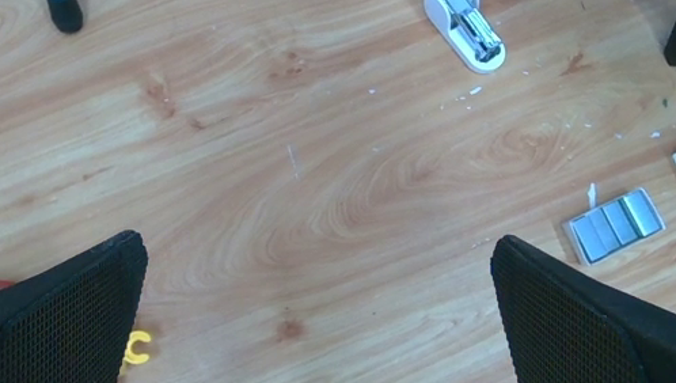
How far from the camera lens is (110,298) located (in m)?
0.123

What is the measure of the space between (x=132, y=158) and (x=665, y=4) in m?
0.387

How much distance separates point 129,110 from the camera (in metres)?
0.373

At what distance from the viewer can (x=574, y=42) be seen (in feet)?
1.340

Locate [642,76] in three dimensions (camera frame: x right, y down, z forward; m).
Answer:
(0.211, -0.080, 0.407)

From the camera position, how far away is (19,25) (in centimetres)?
37.8

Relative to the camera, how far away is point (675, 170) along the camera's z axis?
0.395m

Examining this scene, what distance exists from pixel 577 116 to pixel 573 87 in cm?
2.0

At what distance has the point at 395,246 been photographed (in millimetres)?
370

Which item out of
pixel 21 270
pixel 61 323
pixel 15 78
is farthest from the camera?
pixel 15 78

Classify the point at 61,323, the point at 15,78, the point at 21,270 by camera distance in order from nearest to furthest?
the point at 61,323 → the point at 21,270 → the point at 15,78

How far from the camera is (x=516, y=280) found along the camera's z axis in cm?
13.2

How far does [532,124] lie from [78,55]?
1.003 ft

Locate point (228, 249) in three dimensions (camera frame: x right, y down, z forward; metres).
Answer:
(-0.068, 0.035, 0.361)

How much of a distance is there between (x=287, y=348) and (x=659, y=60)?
0.321 m

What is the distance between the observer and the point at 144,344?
1.131 ft

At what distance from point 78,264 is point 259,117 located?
0.895ft

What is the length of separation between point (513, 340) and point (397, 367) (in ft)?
0.762

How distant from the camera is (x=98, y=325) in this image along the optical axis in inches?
4.60

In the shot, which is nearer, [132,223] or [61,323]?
[61,323]

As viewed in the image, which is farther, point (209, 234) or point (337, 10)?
point (337, 10)

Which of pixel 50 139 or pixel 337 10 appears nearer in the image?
pixel 50 139

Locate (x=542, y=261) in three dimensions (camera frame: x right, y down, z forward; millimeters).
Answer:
(42, 14, 122)
